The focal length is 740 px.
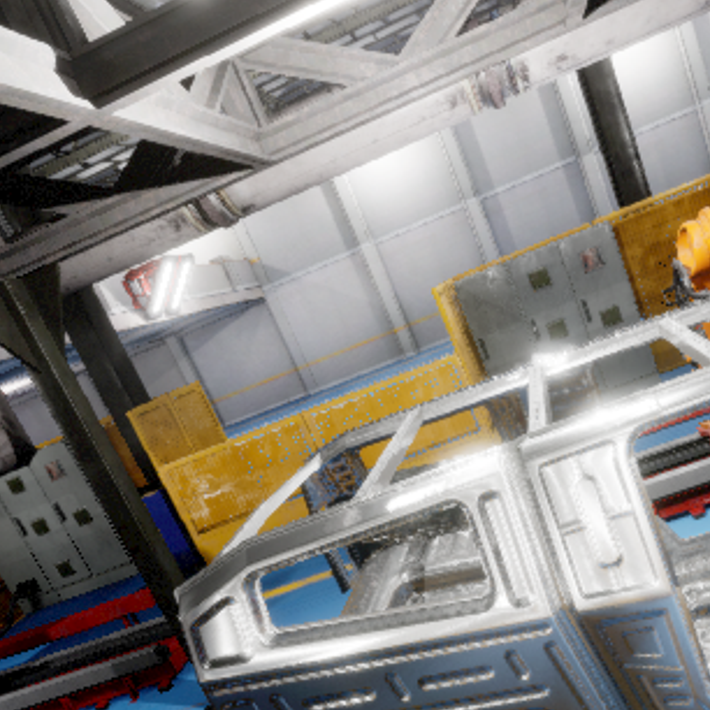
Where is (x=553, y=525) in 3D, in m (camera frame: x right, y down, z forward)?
(0.60, 0.51, 2.12)

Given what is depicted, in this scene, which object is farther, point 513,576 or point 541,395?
point 541,395

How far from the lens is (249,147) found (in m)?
4.78

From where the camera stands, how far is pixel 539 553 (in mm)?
2183

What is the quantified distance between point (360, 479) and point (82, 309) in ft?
25.7

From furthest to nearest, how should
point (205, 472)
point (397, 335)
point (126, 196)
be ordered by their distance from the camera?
1. point (397, 335)
2. point (205, 472)
3. point (126, 196)

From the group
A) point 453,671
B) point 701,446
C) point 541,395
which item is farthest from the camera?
point 701,446

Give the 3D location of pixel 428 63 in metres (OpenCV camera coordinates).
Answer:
(0.48, -1.68, 4.74)

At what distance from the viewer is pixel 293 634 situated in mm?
2356

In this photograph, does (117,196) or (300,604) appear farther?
(300,604)

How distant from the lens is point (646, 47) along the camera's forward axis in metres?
24.0

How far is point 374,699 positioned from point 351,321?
25.3 metres

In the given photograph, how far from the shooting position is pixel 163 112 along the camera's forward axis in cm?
377

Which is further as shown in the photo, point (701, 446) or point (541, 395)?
point (701, 446)

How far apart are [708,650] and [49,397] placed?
452 cm

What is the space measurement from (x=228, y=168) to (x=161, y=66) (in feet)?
6.92

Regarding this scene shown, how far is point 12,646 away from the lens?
781 cm

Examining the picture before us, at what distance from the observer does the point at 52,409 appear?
550 centimetres

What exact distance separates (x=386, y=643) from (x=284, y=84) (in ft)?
80.1

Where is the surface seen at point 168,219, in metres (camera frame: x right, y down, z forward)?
(-1.17, -0.84, 5.37)

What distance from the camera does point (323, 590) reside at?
7.20 metres

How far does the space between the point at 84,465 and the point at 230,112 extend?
2571 millimetres

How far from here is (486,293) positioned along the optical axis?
9515 millimetres
